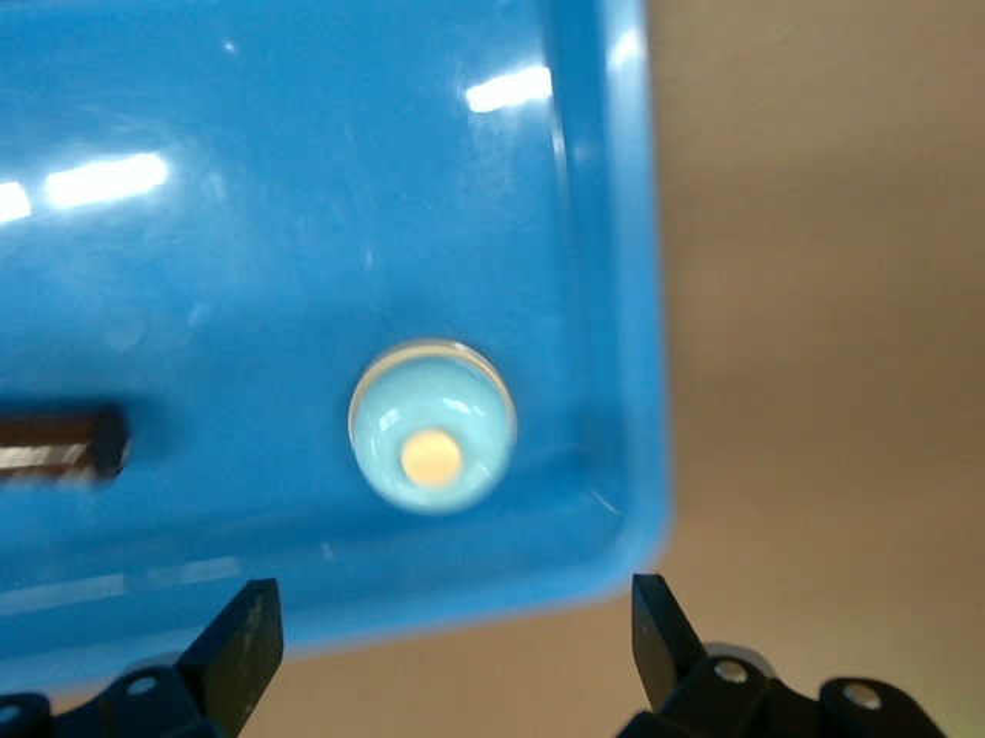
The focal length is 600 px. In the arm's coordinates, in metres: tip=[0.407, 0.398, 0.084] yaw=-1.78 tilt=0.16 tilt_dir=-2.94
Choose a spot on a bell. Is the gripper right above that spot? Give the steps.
Bell: pixel (431, 428)
Going straight down, the gripper lands at: (455, 497)
Gap right in the image ≈ -0.007 m
Gap up in the image ≈ 0.027 m
Image right, in the arm's axes = (cos(yaw), sin(yaw)) = (cos(-1.78), sin(-1.78)) = (-0.208, -0.978)
Image up, in the arm's axes = (-sin(yaw), cos(yaw)) = (0.978, -0.208)
Move = gap right × image right + gap up × image up = -0.007 × (-0.208, -0.978) + 0.027 × (0.978, -0.208) = (0.028, 0.001) m
New position = tip + move = (0.407, 0.398) + (0.028, 0.001) = (0.435, 0.399) m
Length of the move = √(0.028² + 0.001²) = 0.028 m
Lined up (within 0.02 m)? 0.028 ≥ 0.02, so no
